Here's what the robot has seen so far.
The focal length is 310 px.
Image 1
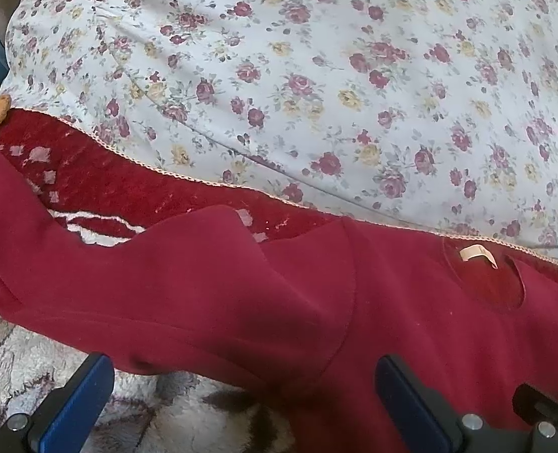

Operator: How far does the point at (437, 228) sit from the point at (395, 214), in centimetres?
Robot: 5.8 cm
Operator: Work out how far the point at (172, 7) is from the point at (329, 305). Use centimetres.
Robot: 43.2 cm
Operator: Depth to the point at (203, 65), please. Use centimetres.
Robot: 33.6 cm
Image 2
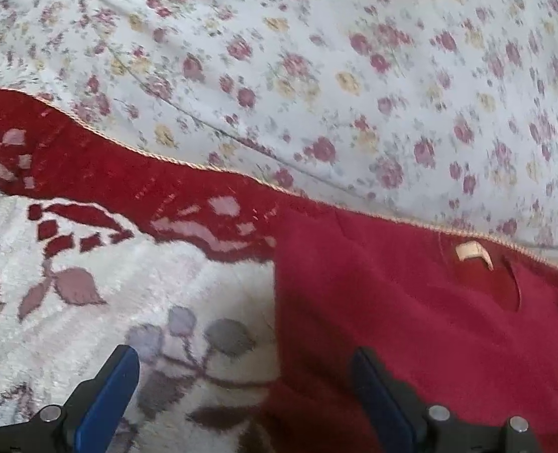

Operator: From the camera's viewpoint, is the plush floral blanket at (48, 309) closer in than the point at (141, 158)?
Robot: Yep
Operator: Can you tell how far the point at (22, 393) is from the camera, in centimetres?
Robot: 11.1 cm
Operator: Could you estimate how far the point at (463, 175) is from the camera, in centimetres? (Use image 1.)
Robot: 31.6 cm
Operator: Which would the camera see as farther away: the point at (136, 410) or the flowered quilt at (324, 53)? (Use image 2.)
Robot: The flowered quilt at (324, 53)
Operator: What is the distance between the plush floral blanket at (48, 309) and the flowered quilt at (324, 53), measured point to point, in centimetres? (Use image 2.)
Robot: 34.6 cm
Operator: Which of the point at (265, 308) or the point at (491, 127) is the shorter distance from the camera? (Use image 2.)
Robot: The point at (265, 308)
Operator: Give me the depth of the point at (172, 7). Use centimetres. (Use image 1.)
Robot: 33.8 cm
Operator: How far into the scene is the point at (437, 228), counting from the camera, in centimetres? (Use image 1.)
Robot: 34.0 cm
